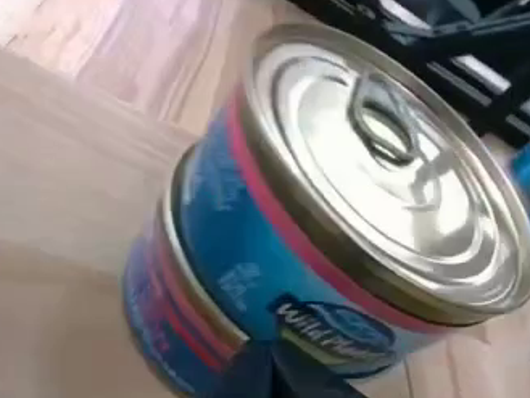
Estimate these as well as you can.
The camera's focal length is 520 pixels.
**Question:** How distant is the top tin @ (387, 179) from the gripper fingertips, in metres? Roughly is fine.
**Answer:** 0.05

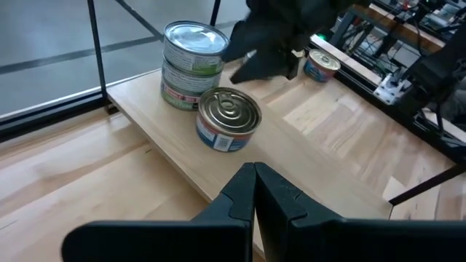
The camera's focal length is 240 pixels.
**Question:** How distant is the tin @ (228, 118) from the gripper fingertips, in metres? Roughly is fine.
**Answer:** 0.19

